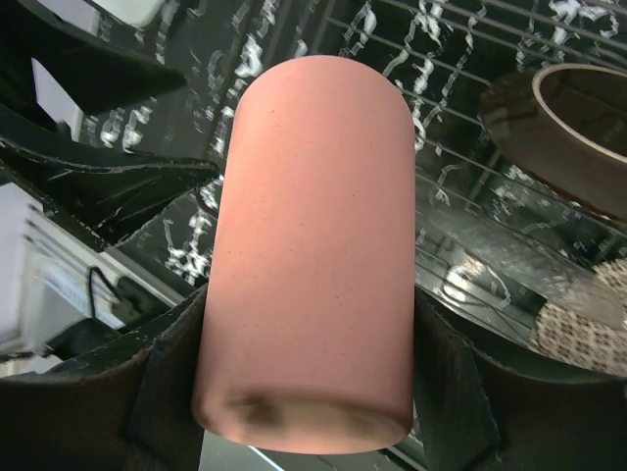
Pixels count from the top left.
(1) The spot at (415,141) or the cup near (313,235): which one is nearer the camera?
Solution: the cup near (313,235)
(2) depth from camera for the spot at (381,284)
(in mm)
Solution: 109 mm
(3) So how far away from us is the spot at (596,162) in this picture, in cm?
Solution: 20.6 cm
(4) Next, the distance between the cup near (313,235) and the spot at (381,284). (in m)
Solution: 0.024 m
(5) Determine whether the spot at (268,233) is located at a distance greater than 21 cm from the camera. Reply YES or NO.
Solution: NO
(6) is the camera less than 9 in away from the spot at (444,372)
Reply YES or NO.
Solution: YES
